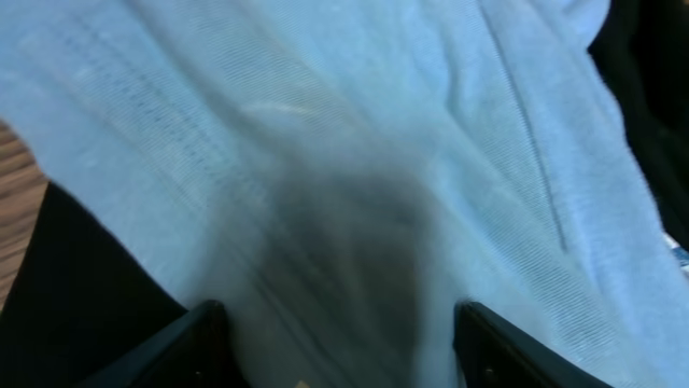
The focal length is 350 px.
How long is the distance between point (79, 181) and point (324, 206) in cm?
6.7

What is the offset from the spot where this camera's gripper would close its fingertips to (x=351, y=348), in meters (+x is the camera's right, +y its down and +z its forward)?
(0.003, 0.008, 0.002)

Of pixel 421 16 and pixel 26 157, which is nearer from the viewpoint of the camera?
pixel 26 157

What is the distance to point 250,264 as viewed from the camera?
9.6cm

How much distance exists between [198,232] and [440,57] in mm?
96

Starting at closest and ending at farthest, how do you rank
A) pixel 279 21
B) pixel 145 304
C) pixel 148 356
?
1. pixel 148 356
2. pixel 145 304
3. pixel 279 21

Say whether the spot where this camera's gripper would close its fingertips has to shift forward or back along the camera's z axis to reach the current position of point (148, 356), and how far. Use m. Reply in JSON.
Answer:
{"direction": "back", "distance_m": 0.032}

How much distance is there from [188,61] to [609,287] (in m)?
0.145

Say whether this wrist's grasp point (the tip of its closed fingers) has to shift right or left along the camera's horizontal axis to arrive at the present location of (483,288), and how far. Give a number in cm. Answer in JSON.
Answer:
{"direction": "right", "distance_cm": 4.2}

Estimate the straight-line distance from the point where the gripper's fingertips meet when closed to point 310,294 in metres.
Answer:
0.011

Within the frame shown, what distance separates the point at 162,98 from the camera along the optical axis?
100mm

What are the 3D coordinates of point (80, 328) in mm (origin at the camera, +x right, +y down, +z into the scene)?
(-65, 34, 86)

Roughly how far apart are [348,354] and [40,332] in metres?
0.077

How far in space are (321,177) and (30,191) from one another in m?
0.078

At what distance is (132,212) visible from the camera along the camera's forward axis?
0.094 meters

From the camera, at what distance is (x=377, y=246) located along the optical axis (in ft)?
0.330

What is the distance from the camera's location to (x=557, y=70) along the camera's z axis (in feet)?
0.392

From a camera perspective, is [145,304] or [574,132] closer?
[145,304]

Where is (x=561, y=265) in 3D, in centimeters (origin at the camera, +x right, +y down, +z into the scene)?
(6.6, 2.2, 10.4)

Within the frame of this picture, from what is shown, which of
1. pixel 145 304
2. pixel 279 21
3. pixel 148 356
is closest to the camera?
pixel 148 356

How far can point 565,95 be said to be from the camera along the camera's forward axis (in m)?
0.117

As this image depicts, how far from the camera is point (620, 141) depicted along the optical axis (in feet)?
0.375

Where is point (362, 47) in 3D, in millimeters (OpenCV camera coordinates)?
(7, -47, 114)

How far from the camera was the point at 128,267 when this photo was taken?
9.2 cm

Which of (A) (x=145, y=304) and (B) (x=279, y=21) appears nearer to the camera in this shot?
(A) (x=145, y=304)

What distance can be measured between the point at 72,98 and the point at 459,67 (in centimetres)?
11.9

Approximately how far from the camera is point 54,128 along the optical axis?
0.096m
